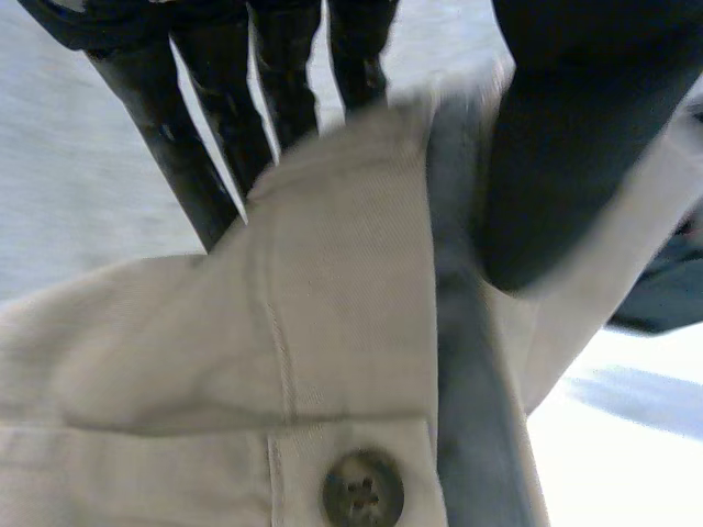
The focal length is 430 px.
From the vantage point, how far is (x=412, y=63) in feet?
2.738

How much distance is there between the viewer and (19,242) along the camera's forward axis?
475 millimetres

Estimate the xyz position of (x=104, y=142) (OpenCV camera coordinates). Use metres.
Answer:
(-0.301, -0.152, 0.521)

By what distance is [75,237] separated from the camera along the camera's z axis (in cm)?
51.0

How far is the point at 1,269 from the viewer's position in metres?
0.468

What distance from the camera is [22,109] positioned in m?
0.466

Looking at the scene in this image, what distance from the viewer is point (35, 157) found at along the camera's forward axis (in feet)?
1.566

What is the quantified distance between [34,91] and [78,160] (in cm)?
8.1

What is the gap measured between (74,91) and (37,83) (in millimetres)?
34

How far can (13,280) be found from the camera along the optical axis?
476 mm

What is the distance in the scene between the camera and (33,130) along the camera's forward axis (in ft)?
1.556

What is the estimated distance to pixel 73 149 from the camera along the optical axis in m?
0.500

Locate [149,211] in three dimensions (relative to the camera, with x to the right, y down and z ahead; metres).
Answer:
(-0.265, -0.073, 0.562)

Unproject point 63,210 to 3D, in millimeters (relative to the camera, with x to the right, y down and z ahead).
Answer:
(-338, -67, 499)
